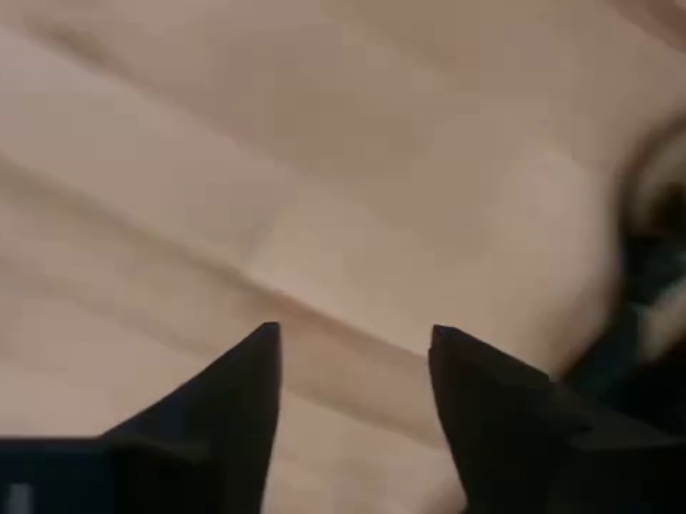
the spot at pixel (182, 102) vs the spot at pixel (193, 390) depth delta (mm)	74
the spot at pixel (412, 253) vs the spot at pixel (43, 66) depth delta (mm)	37
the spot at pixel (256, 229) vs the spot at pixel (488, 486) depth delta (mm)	88
